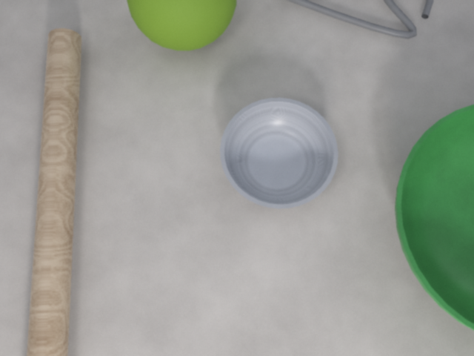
what is distance of the bowl at (278, 153) to the camera
(Unit: mm) Answer in JSON. Answer: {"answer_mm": 382}
900 mm — is the spot at (5, 271) closer than that to the camera? Answer in JSON. Answer: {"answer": true}
How far does the spot at (69, 214) lie from the point of view of this shot (mm)? Answer in JSON. Answer: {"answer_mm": 352}
Which is nearer to us in this shot, the spot at (135, 18) or the spot at (434, 293)? Answer in JSON. Answer: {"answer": "spot at (434, 293)"}
Camera distance of the spot at (23, 30) (mm)? Answer in JSON. Answer: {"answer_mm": 417}
